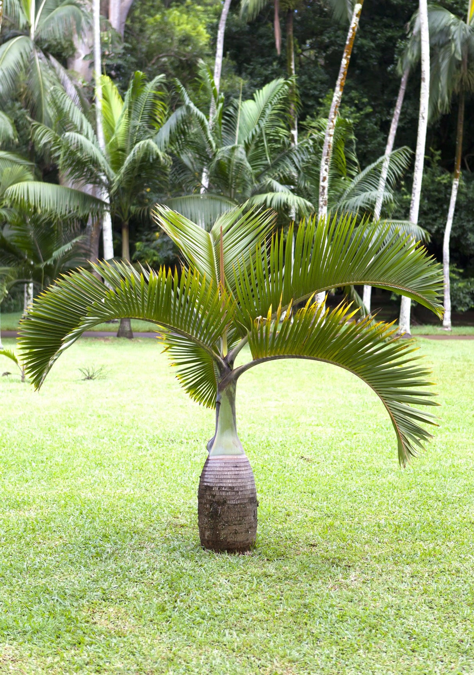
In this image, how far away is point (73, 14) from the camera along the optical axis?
18109mm

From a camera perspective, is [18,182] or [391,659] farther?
[18,182]

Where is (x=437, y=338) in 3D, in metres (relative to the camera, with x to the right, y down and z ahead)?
(5.46, 0.03, 17.91)

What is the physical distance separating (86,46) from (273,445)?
59.5 feet

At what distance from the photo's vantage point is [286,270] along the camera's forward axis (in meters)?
3.54

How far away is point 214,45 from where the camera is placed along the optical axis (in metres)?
22.5

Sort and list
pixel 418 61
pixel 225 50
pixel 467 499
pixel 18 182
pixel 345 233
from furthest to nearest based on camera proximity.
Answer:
1. pixel 225 50
2. pixel 418 61
3. pixel 18 182
4. pixel 467 499
5. pixel 345 233

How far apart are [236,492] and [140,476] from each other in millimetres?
1895

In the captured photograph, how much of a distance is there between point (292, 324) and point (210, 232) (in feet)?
3.45

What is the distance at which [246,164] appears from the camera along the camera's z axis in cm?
1468

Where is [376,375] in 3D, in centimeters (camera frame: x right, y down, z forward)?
(73, 20, 343)

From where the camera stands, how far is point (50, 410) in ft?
25.1

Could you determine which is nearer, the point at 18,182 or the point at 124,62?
the point at 18,182

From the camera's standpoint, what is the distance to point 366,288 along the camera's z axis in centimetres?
1842

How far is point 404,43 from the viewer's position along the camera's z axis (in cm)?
1936

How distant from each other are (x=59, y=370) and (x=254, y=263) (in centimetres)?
751

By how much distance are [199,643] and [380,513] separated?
6.85 ft

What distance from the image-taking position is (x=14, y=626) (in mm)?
2957

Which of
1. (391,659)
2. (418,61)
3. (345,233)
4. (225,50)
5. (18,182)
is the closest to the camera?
(391,659)

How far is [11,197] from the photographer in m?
13.8

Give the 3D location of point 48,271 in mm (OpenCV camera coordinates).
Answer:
(-4286, -1507, 14930)

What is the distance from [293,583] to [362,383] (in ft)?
23.0

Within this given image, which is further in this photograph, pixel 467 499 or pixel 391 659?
pixel 467 499
